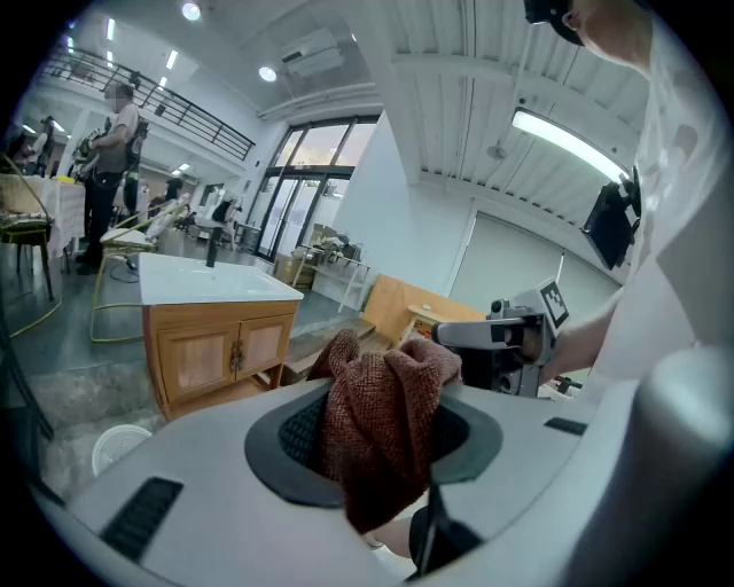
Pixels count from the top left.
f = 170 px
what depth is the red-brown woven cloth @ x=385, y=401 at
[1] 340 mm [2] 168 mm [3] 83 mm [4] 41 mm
3
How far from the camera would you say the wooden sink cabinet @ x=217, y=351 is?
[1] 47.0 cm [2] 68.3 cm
1
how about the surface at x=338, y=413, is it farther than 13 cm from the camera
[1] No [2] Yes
1
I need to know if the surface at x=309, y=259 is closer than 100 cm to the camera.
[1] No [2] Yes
1
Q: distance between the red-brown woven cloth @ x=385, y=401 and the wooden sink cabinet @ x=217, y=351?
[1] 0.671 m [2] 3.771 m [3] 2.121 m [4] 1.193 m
1
